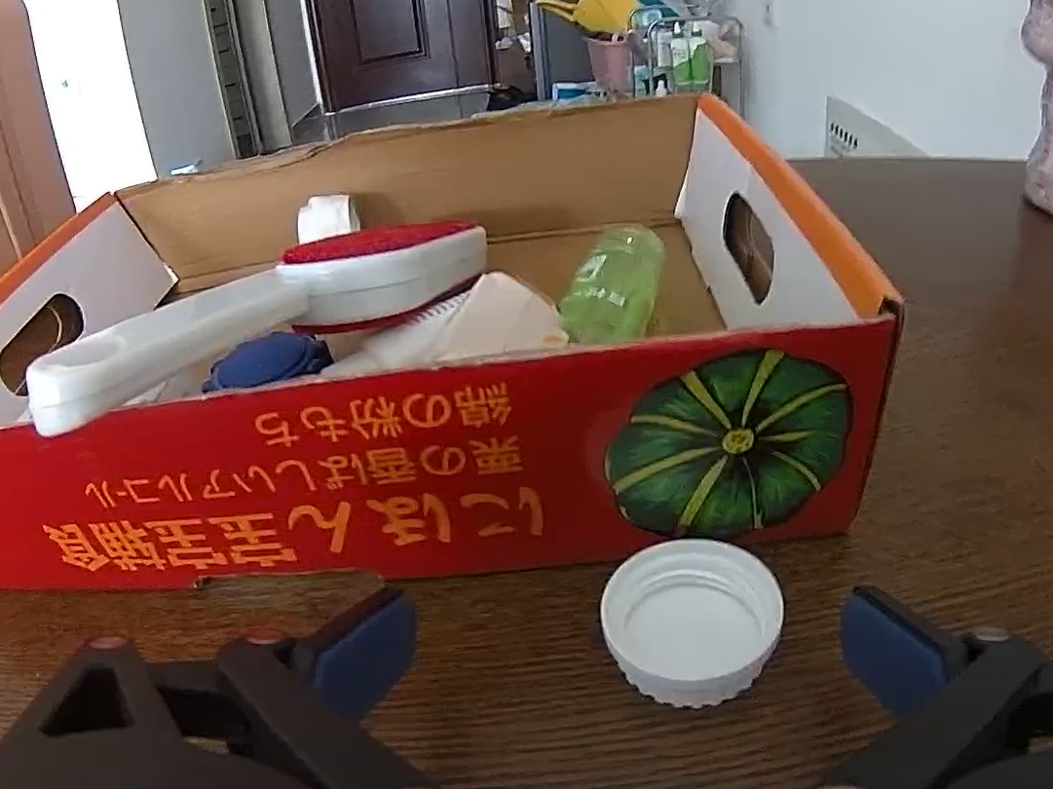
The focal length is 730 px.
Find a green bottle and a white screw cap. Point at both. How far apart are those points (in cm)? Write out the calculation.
Green bottle: pixel (610, 279), depth ≈ 25.7 cm
White screw cap: pixel (692, 621), depth ≈ 15.6 cm
Offset in the image plane ≈ 9.6 cm
Depth offset = 25.7 − 15.6 = 10.1 cm
Straight-line distance = √(offset in the image plane² + depth offset²) = √(9.6² + 10.1²) = 13.9 cm
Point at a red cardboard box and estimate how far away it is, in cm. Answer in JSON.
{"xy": [400, 488], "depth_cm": 16.4}
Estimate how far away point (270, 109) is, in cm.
324.0
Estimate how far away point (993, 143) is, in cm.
79.4
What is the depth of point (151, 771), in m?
0.06
